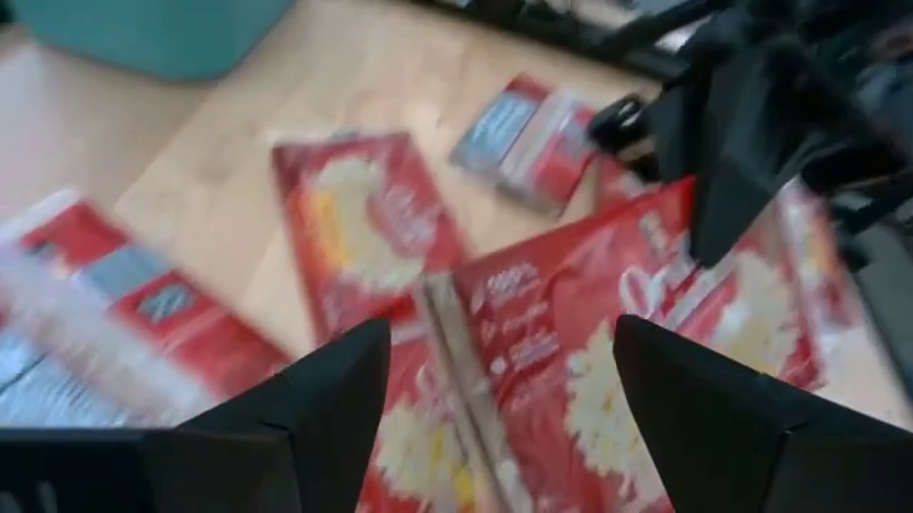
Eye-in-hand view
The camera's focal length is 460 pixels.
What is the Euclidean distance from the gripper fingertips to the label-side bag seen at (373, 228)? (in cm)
~21.2 cm
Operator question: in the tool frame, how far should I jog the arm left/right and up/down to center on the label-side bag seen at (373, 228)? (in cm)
left 6.9 cm, down 2.9 cm
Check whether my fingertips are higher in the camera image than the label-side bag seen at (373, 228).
no
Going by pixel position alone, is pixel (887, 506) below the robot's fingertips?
yes
